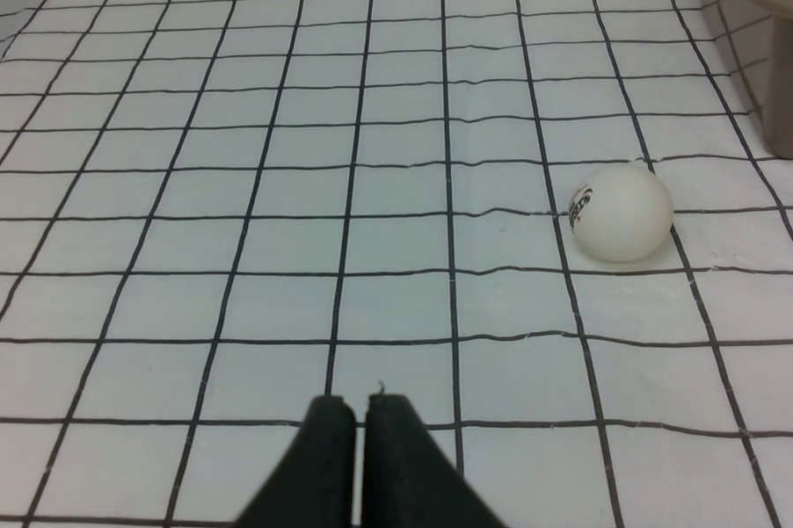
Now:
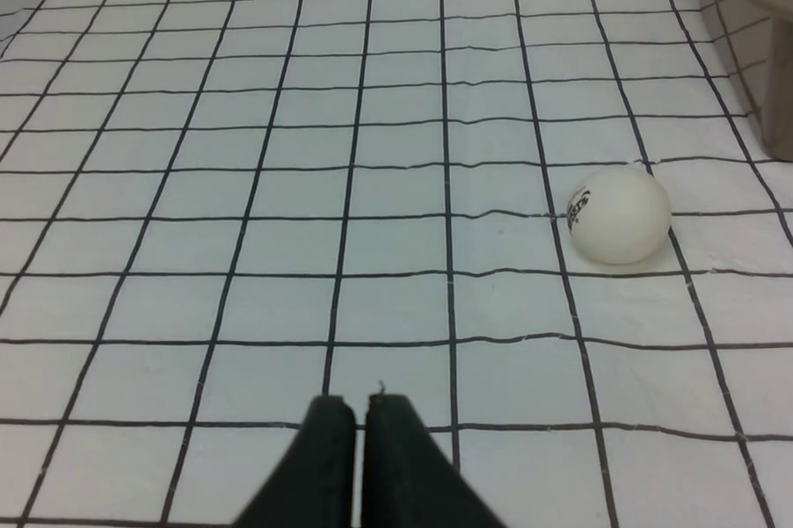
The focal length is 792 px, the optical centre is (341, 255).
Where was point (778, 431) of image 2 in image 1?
[782, 428]
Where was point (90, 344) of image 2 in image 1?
[94, 343]
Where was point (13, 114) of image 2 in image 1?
[15, 114]
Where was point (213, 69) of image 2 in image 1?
[214, 69]
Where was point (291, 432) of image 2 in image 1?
[293, 430]
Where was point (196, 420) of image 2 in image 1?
[199, 418]
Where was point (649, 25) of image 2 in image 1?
[650, 24]
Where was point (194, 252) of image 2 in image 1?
[196, 251]
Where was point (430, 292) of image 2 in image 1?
[432, 290]
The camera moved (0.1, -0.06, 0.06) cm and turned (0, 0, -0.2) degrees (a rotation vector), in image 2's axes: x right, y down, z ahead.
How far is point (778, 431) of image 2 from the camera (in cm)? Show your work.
In image 1: (782, 428)
Lens distortion: small
With the camera's turn undone = (782, 428) rotated by (0, 0, 0.2) degrees = (781, 430)
Shift in x = 781 − 778 = 3 px, too small to triangulate
Depth by eye ≈ 26.8 cm
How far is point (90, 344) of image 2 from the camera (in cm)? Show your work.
In image 1: (94, 343)
Lens distortion: small
With the camera's turn undone = (94, 343) rotated by (0, 0, 0.2) degrees = (94, 342)
Shift in x = 94 − 90 = 4 px, too small to triangulate
Depth by eye ≈ 32.0 cm
